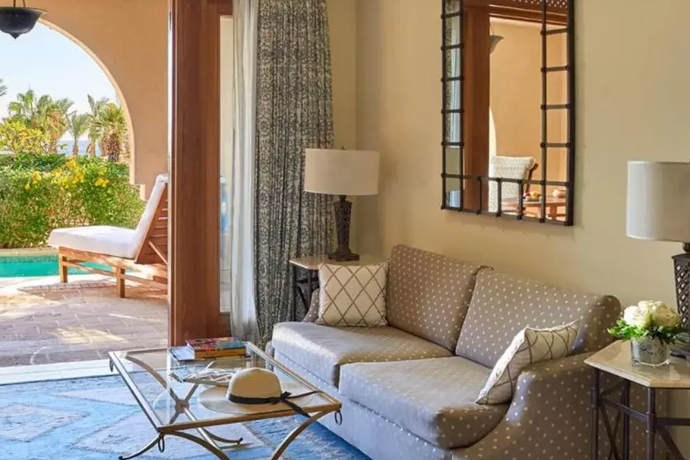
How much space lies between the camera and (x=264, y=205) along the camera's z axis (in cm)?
574

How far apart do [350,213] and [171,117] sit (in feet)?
4.29

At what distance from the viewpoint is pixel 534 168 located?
427 cm

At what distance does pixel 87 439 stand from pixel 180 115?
7.20 ft

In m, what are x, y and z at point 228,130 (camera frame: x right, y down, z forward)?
(-0.73, -0.64, 5.78)

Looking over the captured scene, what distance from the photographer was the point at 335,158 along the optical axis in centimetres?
514

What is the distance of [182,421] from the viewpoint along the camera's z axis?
10.1 feet

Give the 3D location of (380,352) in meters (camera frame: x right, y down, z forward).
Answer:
(0.17, 0.56, 4.17)

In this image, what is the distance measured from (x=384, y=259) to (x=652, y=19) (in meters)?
2.50

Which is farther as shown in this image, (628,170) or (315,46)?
(315,46)

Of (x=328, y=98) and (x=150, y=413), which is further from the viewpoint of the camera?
(x=328, y=98)

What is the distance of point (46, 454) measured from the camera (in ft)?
13.4

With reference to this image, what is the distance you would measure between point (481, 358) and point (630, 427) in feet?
2.45

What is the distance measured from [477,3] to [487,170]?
89 cm

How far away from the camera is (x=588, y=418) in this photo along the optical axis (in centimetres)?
332

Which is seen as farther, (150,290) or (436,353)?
(150,290)

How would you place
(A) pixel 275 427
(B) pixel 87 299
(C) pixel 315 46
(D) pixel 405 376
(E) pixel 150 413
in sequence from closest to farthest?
(E) pixel 150 413 < (D) pixel 405 376 < (A) pixel 275 427 < (C) pixel 315 46 < (B) pixel 87 299

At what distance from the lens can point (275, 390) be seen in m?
3.23

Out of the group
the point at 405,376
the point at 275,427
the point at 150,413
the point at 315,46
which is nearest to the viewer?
the point at 150,413

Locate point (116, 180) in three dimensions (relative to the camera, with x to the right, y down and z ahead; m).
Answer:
(-2.94, -0.66, 12.07)

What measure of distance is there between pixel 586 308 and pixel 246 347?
1.46 metres

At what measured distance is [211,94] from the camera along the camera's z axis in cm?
577

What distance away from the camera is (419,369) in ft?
12.6
